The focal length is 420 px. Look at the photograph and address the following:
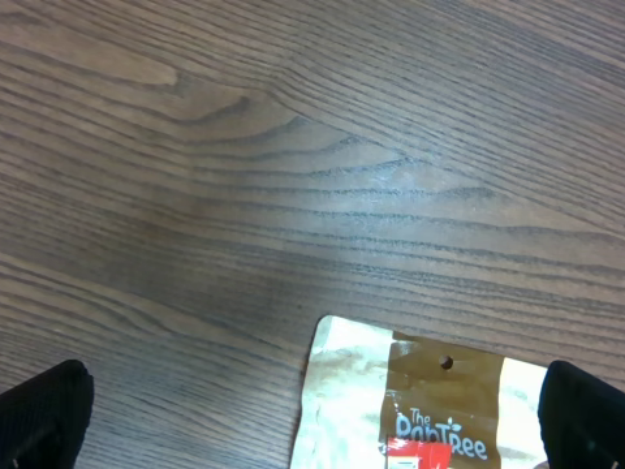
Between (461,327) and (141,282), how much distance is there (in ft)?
0.614

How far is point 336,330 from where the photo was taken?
0.801 feet

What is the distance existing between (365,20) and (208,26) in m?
0.086

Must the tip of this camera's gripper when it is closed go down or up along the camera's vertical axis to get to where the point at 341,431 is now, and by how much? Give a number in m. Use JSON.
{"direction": "down", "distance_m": 0.081}

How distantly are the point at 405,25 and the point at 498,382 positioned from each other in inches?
8.48

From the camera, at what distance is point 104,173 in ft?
0.751

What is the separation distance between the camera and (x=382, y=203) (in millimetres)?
243

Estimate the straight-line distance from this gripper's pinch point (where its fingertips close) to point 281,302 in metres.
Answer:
0.147

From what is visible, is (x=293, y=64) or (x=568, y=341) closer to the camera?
(x=293, y=64)

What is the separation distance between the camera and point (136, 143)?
0.230 meters

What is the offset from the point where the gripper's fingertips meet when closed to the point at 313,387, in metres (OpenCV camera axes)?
(0.002, 0.054, 0.149)

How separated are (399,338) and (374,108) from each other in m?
0.133

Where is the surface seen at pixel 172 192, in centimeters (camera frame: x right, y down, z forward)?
(-7.7, -2.3, 23.3)

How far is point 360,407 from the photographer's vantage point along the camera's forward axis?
0.802 ft

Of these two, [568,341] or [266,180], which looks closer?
[266,180]

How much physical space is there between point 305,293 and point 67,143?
154 mm

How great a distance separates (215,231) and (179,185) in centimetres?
3.2

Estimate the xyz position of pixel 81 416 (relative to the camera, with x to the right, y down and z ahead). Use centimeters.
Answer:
(-5.0, 4.0, 9.1)

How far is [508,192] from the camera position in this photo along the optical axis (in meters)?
0.250

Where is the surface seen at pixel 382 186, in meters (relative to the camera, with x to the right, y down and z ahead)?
(0.040, -0.027, 0.242)

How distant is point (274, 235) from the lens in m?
0.239

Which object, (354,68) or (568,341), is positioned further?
(568,341)

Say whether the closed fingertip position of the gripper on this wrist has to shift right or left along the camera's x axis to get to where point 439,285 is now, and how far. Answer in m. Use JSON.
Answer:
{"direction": "right", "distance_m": 0.076}

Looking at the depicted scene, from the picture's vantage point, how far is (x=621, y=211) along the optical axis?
256 mm

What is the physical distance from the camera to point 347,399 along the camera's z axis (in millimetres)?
244
